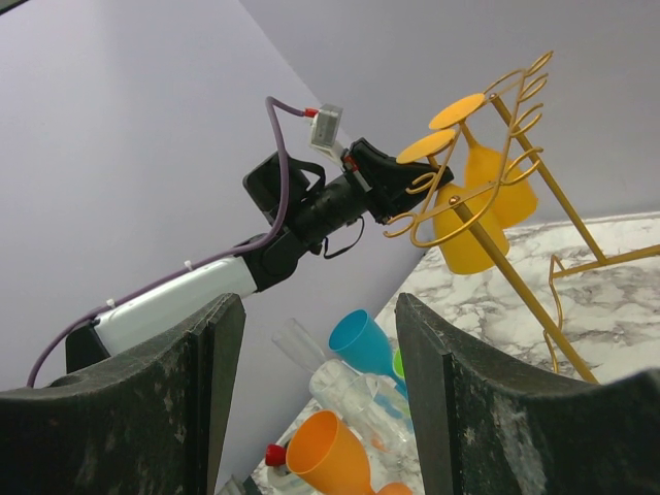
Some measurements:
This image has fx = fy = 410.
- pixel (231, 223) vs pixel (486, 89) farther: pixel (231, 223)
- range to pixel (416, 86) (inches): 30.1
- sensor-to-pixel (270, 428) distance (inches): 34.3
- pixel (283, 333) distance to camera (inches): 27.1
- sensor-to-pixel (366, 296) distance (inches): 39.5
